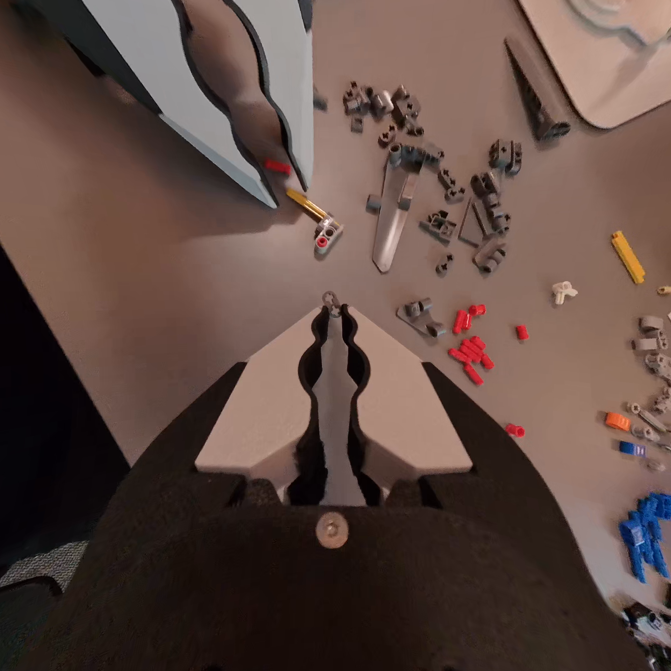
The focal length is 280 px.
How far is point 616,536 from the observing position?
194 millimetres

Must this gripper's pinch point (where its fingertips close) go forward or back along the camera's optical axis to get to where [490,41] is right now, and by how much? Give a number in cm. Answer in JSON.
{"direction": "forward", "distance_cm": 6.2}

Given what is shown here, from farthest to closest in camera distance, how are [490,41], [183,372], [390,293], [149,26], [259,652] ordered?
1. [490,41]
2. [390,293]
3. [183,372]
4. [149,26]
5. [259,652]

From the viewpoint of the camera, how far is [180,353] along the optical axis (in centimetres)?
15.0

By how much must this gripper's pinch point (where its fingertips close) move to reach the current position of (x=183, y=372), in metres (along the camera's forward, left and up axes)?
(-0.003, 0.081, -0.035)

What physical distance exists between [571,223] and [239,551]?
0.284 m

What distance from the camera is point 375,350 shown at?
100mm

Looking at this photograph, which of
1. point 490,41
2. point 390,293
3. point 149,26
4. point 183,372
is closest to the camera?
point 149,26

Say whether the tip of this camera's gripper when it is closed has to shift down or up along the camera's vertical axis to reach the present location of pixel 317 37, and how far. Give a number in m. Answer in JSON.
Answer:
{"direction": "up", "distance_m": 0.181}

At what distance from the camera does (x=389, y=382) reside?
8.6 centimetres

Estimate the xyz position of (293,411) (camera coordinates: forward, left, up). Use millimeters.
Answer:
(76, 12, -21)

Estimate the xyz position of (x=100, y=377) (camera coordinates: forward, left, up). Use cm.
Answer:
(14.2, 11.8, -2.1)

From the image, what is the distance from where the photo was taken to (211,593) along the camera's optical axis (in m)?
0.042

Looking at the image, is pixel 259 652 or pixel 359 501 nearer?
pixel 259 652

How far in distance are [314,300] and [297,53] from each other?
0.107 meters

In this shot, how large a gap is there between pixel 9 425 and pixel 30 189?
179 mm

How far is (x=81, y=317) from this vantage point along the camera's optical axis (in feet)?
0.468

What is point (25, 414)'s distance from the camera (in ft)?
0.721

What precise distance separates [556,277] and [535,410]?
0.321 ft

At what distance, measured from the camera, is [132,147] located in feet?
0.510

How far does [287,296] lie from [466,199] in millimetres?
142

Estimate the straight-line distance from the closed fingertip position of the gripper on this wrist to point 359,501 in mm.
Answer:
111

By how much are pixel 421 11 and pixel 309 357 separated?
0.275 m

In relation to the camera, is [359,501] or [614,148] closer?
[359,501]

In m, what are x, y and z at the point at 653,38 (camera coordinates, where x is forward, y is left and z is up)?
(0.237, -0.268, 0.250)

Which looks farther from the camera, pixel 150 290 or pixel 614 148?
pixel 614 148

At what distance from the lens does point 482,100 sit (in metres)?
0.208
